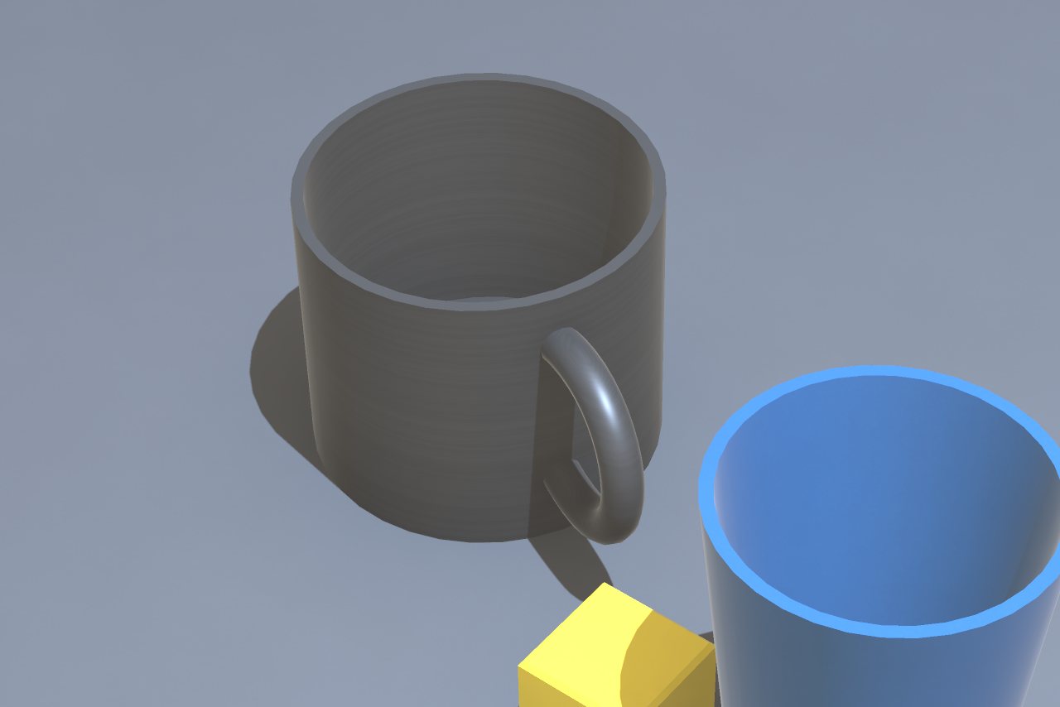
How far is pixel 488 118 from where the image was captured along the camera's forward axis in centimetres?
68.5

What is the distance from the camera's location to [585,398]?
0.61m

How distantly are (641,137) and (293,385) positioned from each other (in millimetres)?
117

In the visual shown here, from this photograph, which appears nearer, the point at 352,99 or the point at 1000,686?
the point at 1000,686

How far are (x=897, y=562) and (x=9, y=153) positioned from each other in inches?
12.63

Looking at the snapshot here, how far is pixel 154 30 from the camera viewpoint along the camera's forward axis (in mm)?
823

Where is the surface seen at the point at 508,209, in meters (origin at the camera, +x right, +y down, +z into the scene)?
(-0.005, -0.037, 0.704)

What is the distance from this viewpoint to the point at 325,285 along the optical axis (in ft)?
2.07

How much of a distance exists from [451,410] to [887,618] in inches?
4.54

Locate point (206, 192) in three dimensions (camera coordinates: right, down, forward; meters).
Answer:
(-0.091, -0.045, 0.766)

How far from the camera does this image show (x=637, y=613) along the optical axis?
606mm

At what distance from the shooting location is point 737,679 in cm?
53.7

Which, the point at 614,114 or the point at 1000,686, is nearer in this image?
the point at 1000,686

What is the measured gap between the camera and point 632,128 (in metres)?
0.66

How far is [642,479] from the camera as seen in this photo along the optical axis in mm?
613

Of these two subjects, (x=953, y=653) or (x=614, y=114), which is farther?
(x=614, y=114)

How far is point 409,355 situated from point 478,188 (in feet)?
0.28

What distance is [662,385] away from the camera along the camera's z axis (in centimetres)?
70.5

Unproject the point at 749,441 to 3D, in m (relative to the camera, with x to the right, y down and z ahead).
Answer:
(0.044, 0.018, 0.544)

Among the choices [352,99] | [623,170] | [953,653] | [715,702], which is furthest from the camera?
[352,99]

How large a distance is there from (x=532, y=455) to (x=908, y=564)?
10.8 cm

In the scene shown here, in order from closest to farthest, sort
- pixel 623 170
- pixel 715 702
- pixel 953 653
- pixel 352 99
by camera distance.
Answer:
pixel 953 653
pixel 715 702
pixel 623 170
pixel 352 99

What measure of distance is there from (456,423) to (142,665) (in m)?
0.09
